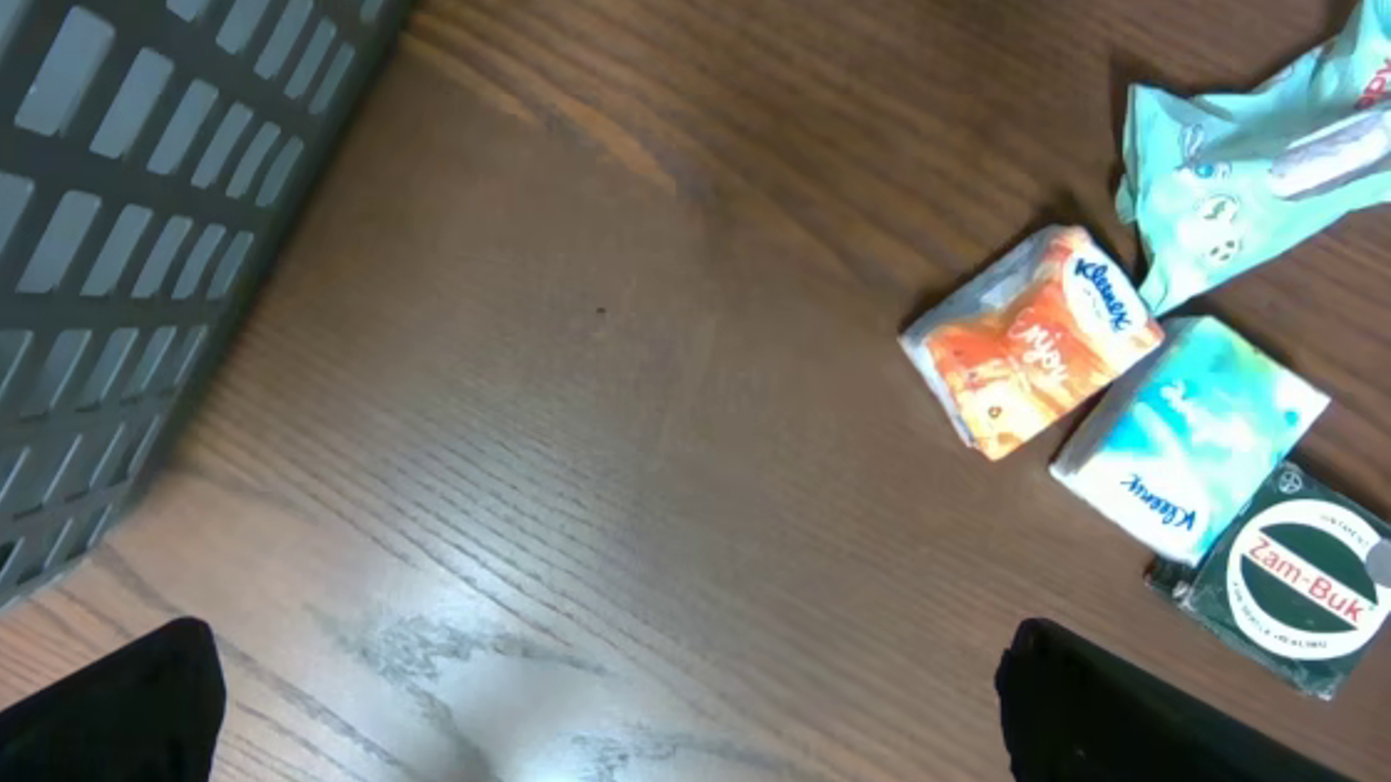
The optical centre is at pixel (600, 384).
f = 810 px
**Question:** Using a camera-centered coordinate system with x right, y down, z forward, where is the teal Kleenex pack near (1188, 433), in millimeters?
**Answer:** (200, 16, 273)

